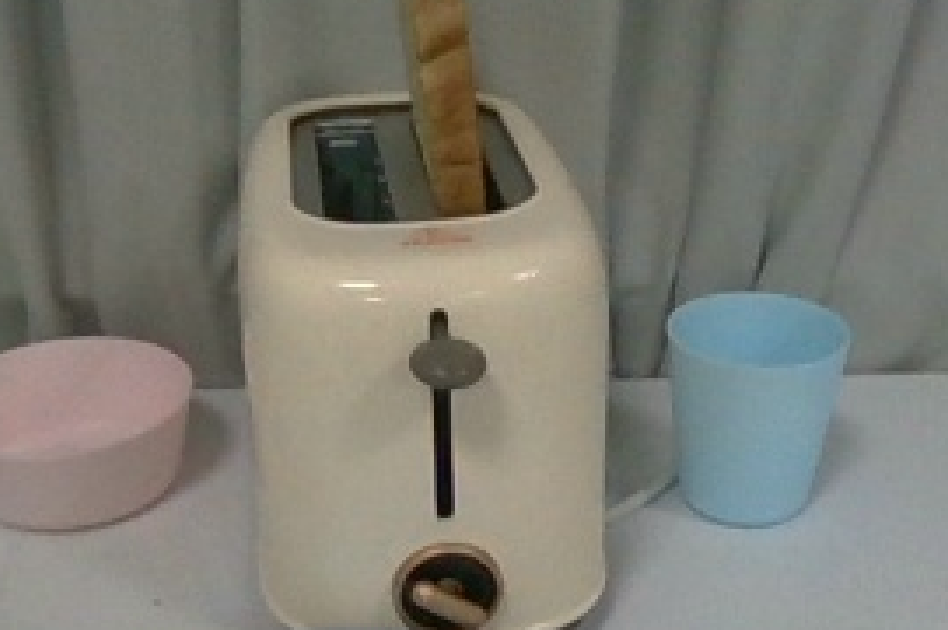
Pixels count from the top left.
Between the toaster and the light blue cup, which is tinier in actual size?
The light blue cup

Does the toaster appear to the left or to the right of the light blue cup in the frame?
Left

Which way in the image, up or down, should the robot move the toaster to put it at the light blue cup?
Down

